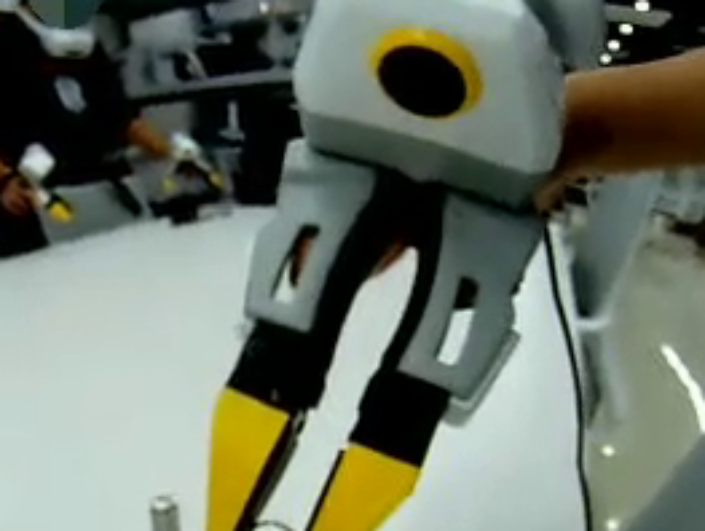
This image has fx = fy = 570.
Need depth of the surface at (486, 71) from the camera.
(1) 1.2 inches
(2) 0.6 inches
(3) 2.4 inches
(4) 5.1 inches
(4)
What margin of depth does the surface at (202, 1) have over the surface at (261, 181)?
(1) 23.9 inches
(2) 12.2 inches
(3) 6.2 inches
(1)
What's the depth to the surface at (446, 38)?
(1) 1.3 inches
(2) 2.5 inches
(3) 4.9 inches
(4) 0.7 inches
(3)
how far is the surface at (534, 68) from the surface at (202, 1) in real life
(1) 117.5 inches
(2) 45.2 inches
(3) 72.9 inches
(4) 28.0 inches
(1)
